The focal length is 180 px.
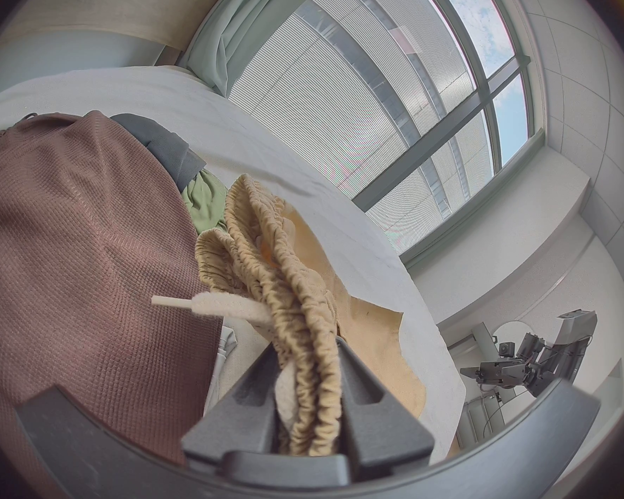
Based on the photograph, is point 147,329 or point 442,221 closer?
point 147,329

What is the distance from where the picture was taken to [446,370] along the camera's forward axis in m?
0.601

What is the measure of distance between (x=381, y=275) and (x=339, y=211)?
321 mm

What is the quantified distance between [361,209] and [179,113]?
1413 millimetres

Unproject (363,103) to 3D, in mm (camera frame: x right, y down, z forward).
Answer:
(347, -944, 960)

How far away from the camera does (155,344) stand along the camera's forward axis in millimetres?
83

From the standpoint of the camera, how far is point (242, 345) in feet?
0.535

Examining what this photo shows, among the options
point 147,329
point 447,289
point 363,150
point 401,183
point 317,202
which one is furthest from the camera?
point 447,289

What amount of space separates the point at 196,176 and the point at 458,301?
2.261 m

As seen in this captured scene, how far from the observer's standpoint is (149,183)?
12.5 centimetres

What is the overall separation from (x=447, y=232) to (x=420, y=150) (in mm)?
1043

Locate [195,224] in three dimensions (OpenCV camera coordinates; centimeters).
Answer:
(-12.3, -2.6, 16.9)

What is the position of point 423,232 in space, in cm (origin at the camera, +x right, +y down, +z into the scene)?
(128.6, -19.2, 190.1)

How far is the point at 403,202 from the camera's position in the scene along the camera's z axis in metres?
1.569

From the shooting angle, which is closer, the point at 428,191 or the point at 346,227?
the point at 346,227

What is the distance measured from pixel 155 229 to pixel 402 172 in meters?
1.572

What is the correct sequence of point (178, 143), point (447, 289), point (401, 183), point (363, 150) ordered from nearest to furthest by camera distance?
point (178, 143) < point (363, 150) < point (401, 183) < point (447, 289)

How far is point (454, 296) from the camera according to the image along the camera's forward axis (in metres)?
1.611

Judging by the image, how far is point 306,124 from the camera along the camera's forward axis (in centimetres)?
99.6

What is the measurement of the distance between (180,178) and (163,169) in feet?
0.071

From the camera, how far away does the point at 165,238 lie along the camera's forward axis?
128 millimetres

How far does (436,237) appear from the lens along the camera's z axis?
1.819m

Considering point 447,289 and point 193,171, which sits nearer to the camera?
point 193,171
